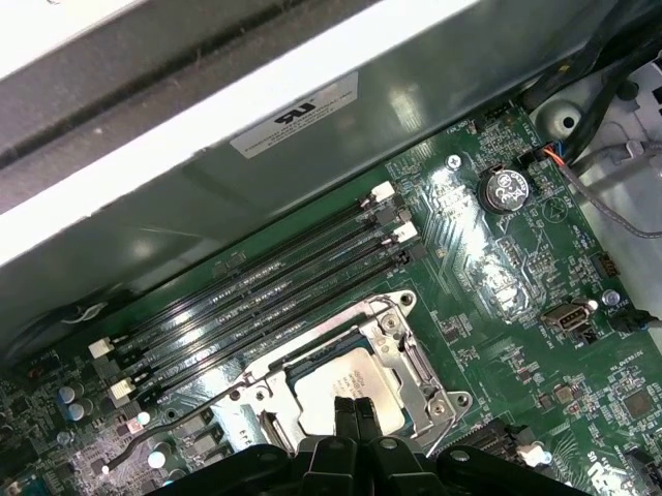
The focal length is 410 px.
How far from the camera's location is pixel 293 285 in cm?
19.5

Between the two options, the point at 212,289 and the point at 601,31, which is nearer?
the point at 601,31

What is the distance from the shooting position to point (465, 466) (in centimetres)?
9.8

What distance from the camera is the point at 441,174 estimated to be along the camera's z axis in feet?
0.650

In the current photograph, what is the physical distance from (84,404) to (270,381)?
3.59 inches

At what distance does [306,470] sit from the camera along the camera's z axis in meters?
0.097

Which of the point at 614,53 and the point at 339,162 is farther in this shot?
the point at 614,53

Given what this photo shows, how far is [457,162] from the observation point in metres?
0.197

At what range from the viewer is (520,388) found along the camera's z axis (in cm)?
19.7

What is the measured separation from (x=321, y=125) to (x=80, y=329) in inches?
6.51

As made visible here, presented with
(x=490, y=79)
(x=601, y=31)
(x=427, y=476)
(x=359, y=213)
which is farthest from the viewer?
(x=359, y=213)

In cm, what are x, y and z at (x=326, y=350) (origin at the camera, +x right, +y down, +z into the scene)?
(-0.2, 4.6, 19.2)

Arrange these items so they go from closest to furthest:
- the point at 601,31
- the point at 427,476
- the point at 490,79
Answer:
1. the point at 427,476
2. the point at 601,31
3. the point at 490,79

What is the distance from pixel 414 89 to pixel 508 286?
12.0 cm

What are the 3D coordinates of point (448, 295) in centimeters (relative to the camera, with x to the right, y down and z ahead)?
(5.6, 2.0, 19.7)

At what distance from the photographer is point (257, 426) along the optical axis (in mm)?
195

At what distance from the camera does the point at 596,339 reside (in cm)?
18.6

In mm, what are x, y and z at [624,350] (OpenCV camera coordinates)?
(143, 48, 197)

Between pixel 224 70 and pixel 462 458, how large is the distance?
0.101 m

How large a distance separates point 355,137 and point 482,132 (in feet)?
0.305

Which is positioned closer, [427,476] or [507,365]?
[427,476]

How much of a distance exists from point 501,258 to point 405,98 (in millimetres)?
109

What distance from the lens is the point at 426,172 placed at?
0.198 meters
